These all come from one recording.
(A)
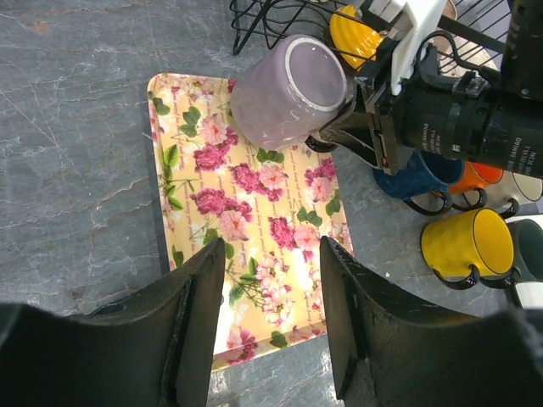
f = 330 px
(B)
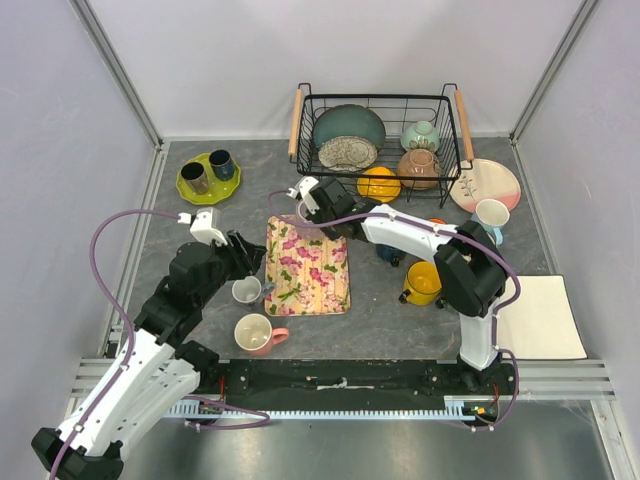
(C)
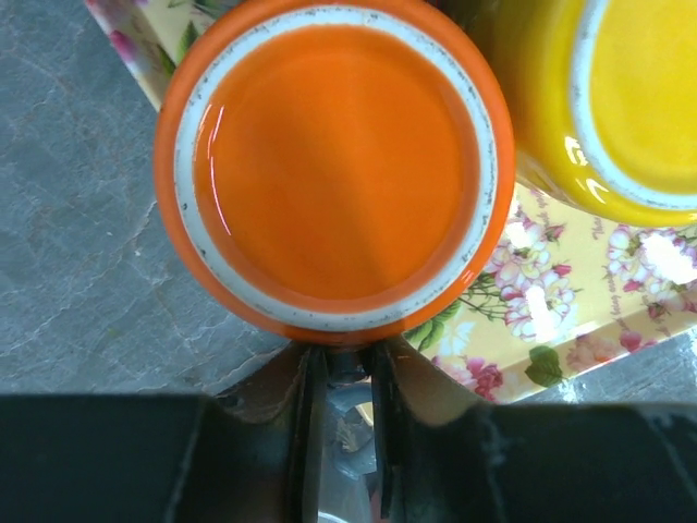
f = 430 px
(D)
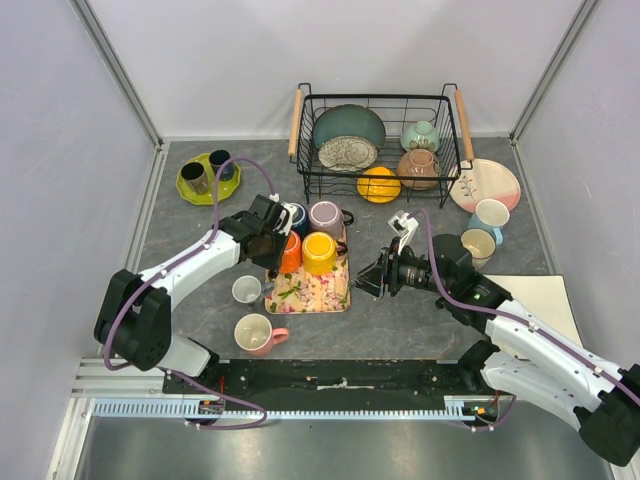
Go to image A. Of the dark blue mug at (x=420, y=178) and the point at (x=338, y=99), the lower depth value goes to the point at (x=338, y=99).
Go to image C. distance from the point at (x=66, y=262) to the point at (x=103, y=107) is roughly 3 in
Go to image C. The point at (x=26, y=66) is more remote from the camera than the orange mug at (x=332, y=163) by 3 in.
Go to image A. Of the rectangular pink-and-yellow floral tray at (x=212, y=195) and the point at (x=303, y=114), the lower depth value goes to the point at (x=303, y=114).
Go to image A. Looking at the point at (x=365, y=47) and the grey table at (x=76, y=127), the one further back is the point at (x=365, y=47).
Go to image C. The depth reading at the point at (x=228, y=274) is 4 in.
